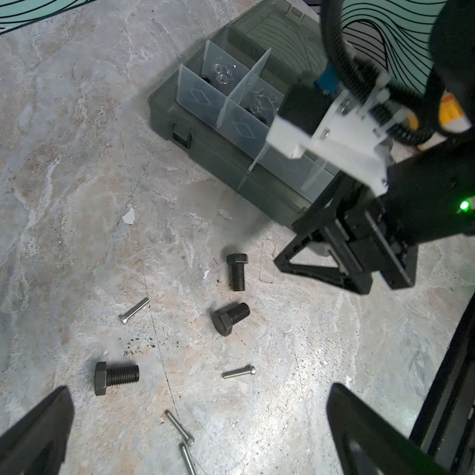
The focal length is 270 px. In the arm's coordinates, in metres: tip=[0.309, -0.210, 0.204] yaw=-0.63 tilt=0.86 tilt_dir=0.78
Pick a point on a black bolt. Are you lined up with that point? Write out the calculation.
Black bolt: pixel (120, 375)
Where the gripper would land if lowered vertically: (167, 367)
Offset right in the image ≈ -0.044 m
Offset up in the image ≈ -0.005 m
Image right, in the arm's axes = (cos(yaw), sin(yaw)) = (cos(-0.63), sin(-0.63)) = (0.808, -0.589)
Image up, in the arm's axes = (-sin(yaw), cos(yaw)) = (0.589, 0.808)
Move = offset right · image right + offset up · image up = -0.044 · (0.808, -0.589) + (-0.005) · (0.589, 0.808) = (-0.038, 0.022) m
Goal = tip + move = (0.309, -0.210) + (-0.038, 0.022) = (0.271, -0.188) m
Length of the move = √((-0.038)² + 0.022²) = 0.044 m
Lined up (within 0.02 m)? 0.044 ≥ 0.02, so no
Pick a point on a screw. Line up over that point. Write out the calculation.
Screw: pixel (226, 319)
Where the gripper would land if lowered vertically: (167, 367)
Offset right in the image ≈ 0.057 m
Offset up in the image ≈ 0.044 m
Image right, in the arm's axes = (cos(yaw), sin(yaw)) = (cos(-0.63), sin(-0.63)) = (0.808, -0.589)
Image up, in the arm's axes = (-sin(yaw), cos(yaw)) = (0.589, 0.808)
Move = offset right · image right + offset up · image up = 0.057 · (0.808, -0.589) + 0.044 · (0.589, 0.808) = (0.072, 0.002) m
Goal = tip + move = (0.309, -0.210) + (0.072, 0.002) = (0.381, -0.208) m
Length of the move = √(0.072² + 0.002²) = 0.072 m
Already lined up (within 0.02 m)? 0.072 ≥ 0.02, so no
